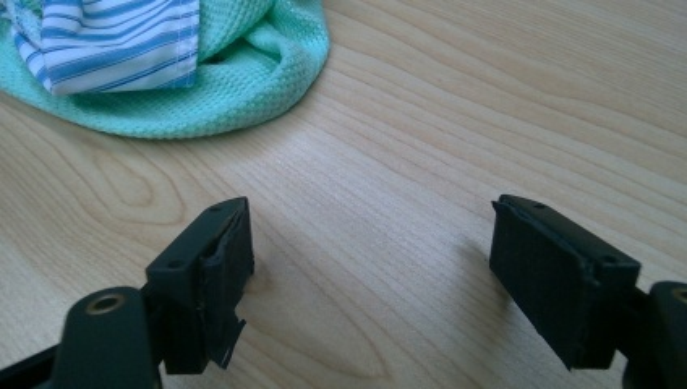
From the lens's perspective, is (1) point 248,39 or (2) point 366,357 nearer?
(2) point 366,357

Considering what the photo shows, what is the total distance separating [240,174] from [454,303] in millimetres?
79

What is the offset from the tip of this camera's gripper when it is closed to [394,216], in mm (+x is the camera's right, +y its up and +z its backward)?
(8, -1, 0)

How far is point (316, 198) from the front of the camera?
11.6 cm

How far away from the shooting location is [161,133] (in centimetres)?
12.1

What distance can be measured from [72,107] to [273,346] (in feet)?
0.364

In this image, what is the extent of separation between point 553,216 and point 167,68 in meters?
0.128

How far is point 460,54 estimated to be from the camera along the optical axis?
0.151m

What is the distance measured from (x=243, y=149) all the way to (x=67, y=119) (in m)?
0.066

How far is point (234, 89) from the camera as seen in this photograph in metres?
0.131

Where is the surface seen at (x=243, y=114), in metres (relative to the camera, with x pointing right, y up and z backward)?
(-0.035, 0.028, -0.123)

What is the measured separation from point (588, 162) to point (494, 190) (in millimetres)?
38

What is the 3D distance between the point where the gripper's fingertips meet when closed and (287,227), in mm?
27

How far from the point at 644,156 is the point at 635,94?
0.104 ft

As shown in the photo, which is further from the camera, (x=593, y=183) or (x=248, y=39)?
(x=248, y=39)

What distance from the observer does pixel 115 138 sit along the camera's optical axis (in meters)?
0.128

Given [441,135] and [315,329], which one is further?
[441,135]

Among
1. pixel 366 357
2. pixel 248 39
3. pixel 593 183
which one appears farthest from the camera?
pixel 248 39

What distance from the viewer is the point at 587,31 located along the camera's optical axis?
0.159 meters

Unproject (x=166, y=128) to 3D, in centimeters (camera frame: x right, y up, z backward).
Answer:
(-6.1, 2.3, -12.1)

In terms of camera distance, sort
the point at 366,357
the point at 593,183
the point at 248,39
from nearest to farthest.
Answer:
the point at 366,357 → the point at 593,183 → the point at 248,39

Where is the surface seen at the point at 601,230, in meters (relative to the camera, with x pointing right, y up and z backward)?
(0.082, -0.012, -0.111)

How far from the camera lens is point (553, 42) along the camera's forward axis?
0.155 metres

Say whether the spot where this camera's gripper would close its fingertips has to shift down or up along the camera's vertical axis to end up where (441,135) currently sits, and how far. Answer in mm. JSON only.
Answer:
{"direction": "up", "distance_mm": 28}

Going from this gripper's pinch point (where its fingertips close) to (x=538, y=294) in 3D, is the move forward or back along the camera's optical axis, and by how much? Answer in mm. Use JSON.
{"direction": "back", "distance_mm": 41}

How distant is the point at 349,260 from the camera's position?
10.6 cm

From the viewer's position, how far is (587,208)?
0.115 meters
